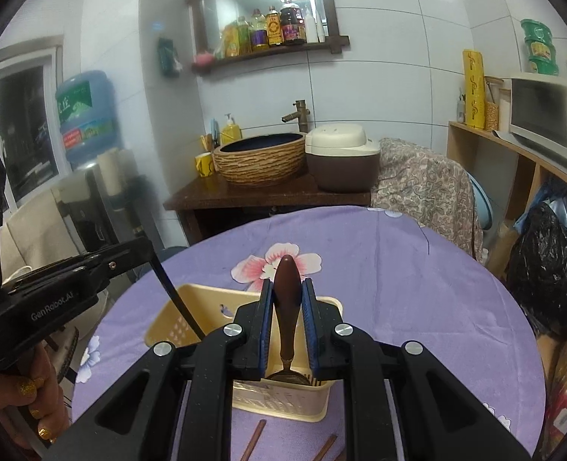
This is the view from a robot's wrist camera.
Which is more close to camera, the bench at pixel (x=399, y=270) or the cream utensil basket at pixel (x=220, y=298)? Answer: The cream utensil basket
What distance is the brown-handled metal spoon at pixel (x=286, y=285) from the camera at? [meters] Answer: 0.108 m
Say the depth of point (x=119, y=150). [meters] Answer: 0.678 m
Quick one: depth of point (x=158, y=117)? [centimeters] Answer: 76.4 cm
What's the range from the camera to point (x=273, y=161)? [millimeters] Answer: 726 mm
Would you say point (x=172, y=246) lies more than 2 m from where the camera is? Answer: No
